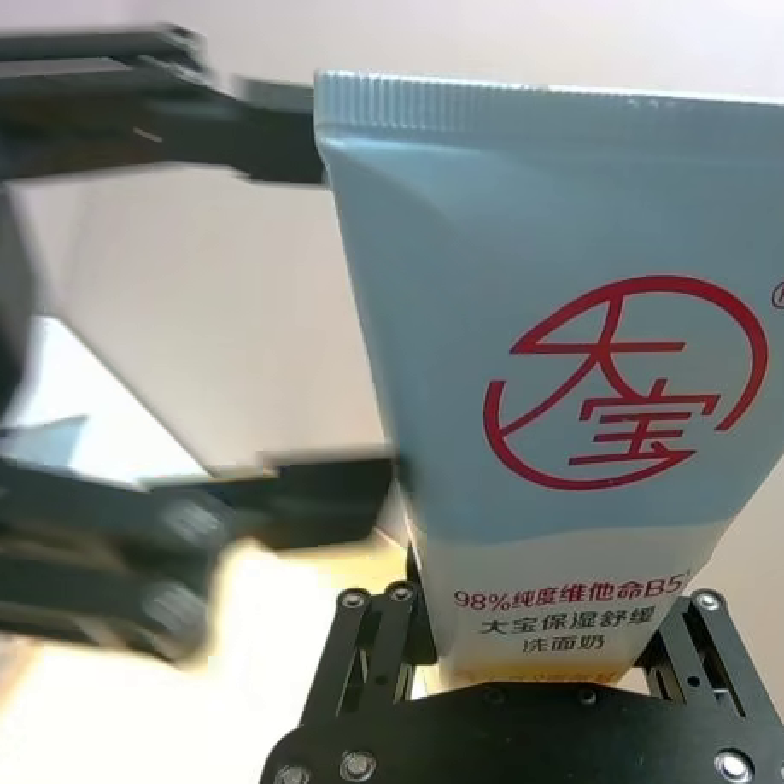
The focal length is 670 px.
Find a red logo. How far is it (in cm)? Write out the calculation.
Location: (643, 422)
Edges: (492, 449), (756, 316)
Span in pixels = √((756 - 492)² + (449 - 316)²) = 296 px
Physical span ≈ 3.9 cm
Distance = focal length · physical span / span in pixels = 670 · 3.9 / 296 = 8.8 cm
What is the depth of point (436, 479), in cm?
10.0
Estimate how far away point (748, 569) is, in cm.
34.9
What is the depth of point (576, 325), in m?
0.08
